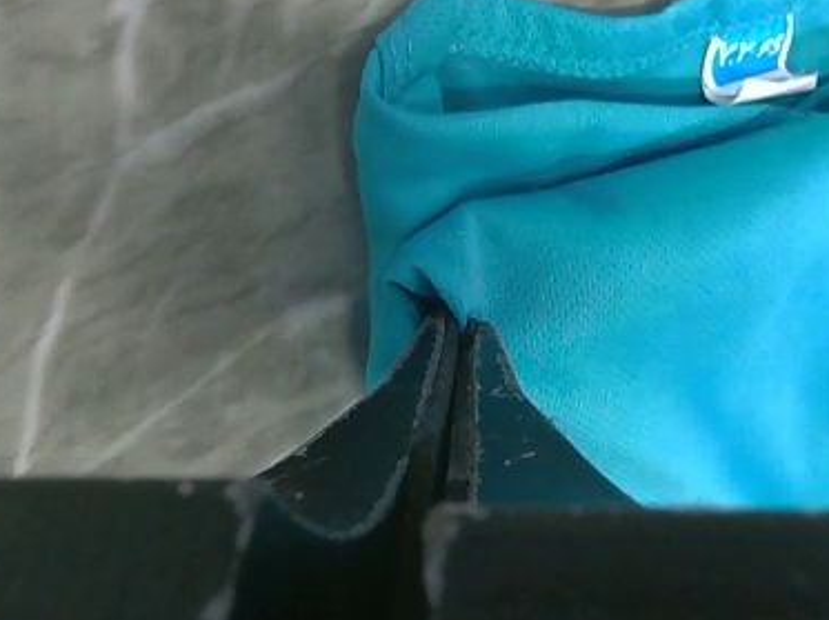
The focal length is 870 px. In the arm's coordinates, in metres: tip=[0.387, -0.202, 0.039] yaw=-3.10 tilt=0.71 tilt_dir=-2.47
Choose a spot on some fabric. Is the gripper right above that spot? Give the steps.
Fabric: pixel (761, 305)
Spot straight below the gripper: (389, 271)
Offset right in the picture ≈ 0.068 m
Offset up in the picture ≈ -0.013 m
Picture right, in the arm's axes = (cos(yaw), sin(yaw)) = (cos(-3.10), sin(-3.10)) = (-0.999, -0.042)
Picture up, in the arm's axes = (-sin(yaw), cos(yaw)) = (0.042, -0.999)
Move = offset right × picture right + offset up × picture up = 0.068 × (-0.999, -0.042) + (-0.013) × (0.042, -0.999) = (-0.068, 0.010) m
New position = tip + move = (0.387, -0.202) + (-0.068, 0.010) = (0.319, -0.192) m
Distance to move = √((-0.068)² + 0.010²) = 0.069 m
Lined up (within 0.02 m)? 0.069 ≥ 0.02, so no
